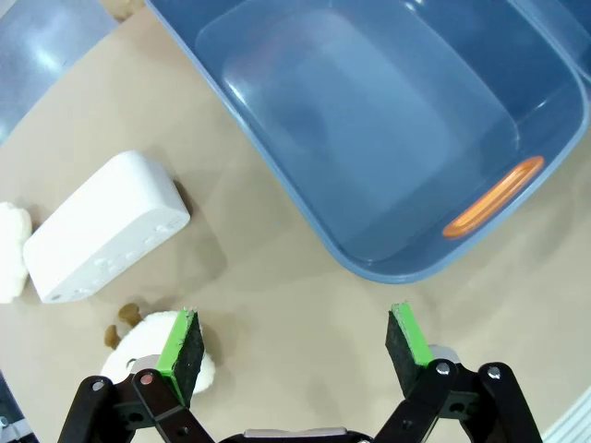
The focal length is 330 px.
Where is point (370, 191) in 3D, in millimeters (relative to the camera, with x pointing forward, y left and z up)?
(238, -55, 25)

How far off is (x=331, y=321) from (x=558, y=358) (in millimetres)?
211

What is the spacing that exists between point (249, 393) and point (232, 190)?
0.526 ft

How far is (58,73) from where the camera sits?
1372mm

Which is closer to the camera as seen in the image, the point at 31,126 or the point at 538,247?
the point at 538,247

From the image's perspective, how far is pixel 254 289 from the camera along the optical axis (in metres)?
0.247

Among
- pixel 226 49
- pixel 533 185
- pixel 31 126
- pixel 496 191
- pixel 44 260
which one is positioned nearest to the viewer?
pixel 533 185

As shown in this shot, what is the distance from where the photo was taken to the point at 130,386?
9.1 cm

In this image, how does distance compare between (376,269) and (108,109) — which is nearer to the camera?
(376,269)

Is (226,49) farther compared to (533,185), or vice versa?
(226,49)

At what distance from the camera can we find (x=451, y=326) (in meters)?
0.229

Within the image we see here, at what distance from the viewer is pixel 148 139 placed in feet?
0.886

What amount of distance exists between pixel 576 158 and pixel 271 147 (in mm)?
281

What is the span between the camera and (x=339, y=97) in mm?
248

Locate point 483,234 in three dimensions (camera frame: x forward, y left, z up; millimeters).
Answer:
(141, -89, -4)

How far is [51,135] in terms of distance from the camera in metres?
0.287

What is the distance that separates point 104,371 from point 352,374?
193mm

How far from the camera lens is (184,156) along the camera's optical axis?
26.4cm

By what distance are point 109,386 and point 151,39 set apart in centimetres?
32.5

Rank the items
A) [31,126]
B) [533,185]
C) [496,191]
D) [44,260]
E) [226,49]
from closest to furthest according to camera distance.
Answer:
[533,185], [496,191], [44,260], [226,49], [31,126]

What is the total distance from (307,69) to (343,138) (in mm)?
68

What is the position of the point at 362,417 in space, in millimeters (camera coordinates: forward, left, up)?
(228, -52, -149)

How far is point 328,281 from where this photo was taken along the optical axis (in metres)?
0.242
